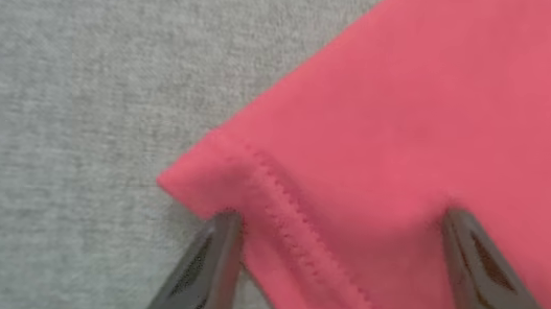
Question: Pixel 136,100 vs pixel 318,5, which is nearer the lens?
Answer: Pixel 136,100, I think.

